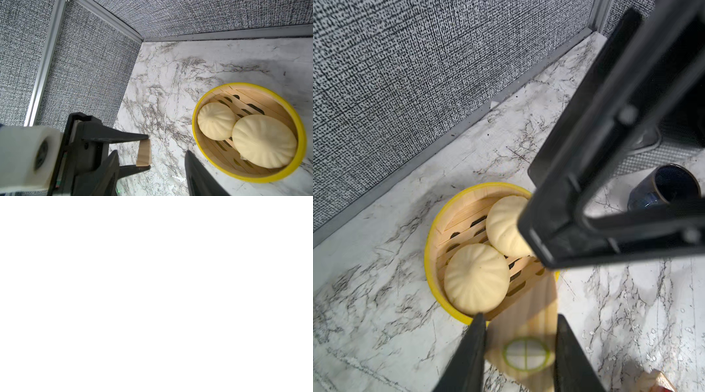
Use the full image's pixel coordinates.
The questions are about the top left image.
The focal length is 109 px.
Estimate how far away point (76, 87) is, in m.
0.600
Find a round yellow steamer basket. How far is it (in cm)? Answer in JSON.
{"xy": [250, 178], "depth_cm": 17.3}
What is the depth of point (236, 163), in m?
0.217
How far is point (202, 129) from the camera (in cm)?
24.5
